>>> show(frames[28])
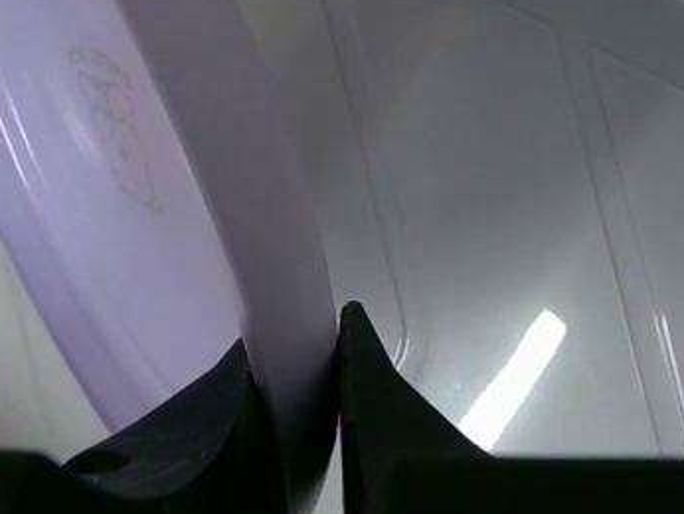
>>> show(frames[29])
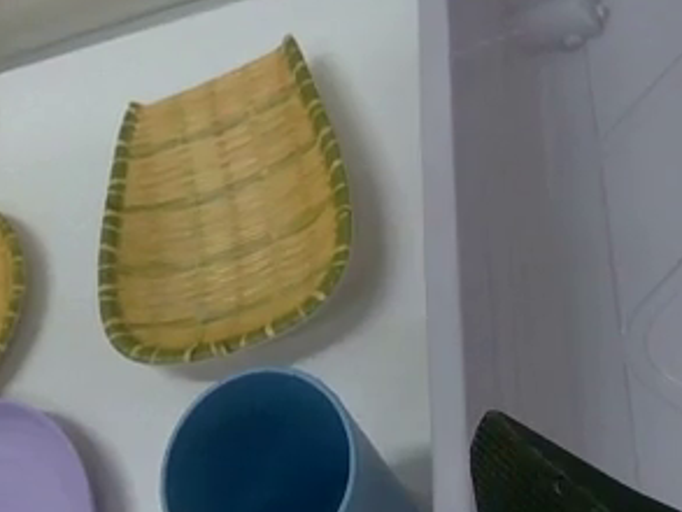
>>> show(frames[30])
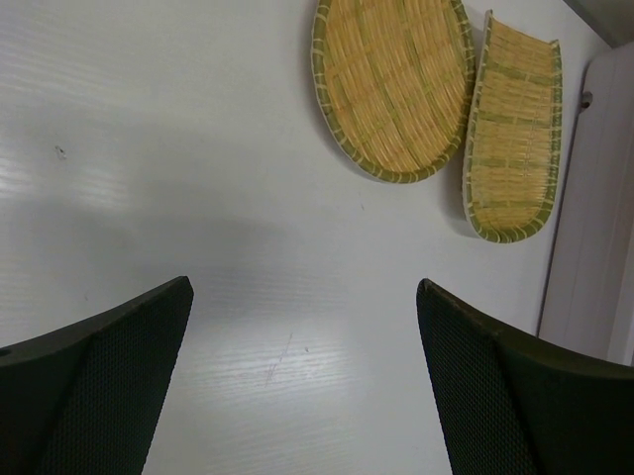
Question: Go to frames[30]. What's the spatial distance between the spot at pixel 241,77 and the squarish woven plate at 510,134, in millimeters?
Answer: 307 millimeters

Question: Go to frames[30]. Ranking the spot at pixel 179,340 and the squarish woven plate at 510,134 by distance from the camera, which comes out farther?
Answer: the squarish woven plate at 510,134

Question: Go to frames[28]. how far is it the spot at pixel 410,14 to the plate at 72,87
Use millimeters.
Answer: 124 millimeters

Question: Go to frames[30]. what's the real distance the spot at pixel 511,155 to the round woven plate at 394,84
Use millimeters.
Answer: 189 millimeters

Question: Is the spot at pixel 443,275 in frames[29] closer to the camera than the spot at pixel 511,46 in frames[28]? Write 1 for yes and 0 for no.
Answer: 0

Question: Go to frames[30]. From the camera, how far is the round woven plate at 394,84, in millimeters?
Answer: 316 millimeters

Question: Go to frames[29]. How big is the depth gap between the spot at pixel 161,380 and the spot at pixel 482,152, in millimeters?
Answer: 100 millimeters

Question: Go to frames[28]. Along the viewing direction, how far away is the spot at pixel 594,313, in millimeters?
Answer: 252 millimeters

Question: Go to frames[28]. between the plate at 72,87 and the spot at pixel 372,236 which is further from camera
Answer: the spot at pixel 372,236

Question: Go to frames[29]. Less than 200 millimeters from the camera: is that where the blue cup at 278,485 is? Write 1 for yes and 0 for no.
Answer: 0

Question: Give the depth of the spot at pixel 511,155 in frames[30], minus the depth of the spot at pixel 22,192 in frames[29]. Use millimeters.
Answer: -247 millimeters

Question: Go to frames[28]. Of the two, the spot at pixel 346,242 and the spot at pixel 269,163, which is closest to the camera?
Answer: the spot at pixel 269,163

